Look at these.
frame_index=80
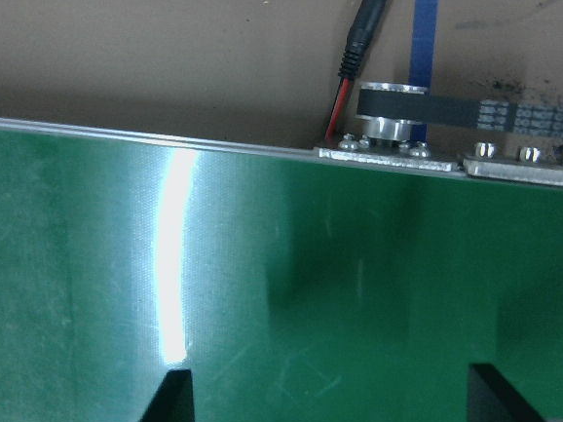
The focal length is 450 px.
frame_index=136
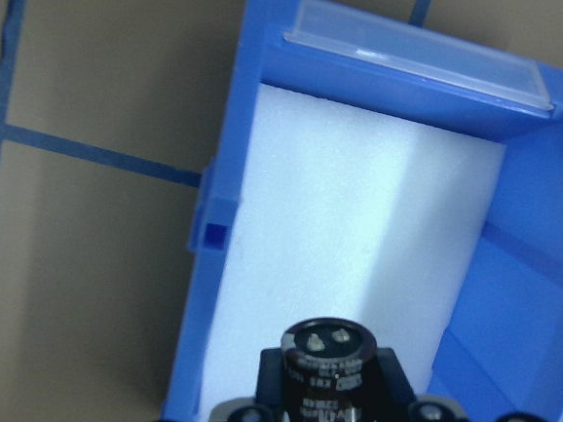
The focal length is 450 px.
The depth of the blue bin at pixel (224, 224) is 8 inches.
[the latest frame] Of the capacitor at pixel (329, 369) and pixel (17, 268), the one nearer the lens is the capacitor at pixel (329, 369).
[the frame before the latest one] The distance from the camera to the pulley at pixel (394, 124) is 7 inches.
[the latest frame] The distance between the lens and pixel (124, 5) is 11 inches.
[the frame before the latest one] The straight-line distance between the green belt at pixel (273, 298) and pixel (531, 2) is 7 inches.
